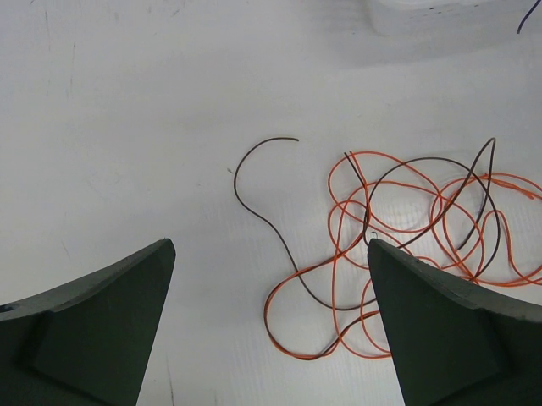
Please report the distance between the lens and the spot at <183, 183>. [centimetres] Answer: From the lens, the spot at <183, 183> is about 32.8 centimetres away.
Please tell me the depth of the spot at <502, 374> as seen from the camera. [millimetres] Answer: Seen from the camera, the spot at <502, 374> lies at a depth of 62 millimetres.
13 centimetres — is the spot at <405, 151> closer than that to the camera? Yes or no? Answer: no
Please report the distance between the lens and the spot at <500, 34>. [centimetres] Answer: The camera is separated from the spot at <500, 34> by 31.2 centimetres.
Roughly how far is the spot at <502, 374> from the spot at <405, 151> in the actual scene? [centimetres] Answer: The spot at <502, 374> and the spot at <405, 151> are 27.6 centimetres apart.
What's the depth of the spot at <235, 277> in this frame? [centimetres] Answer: The estimated depth of the spot at <235, 277> from the camera is 31.6 centimetres.
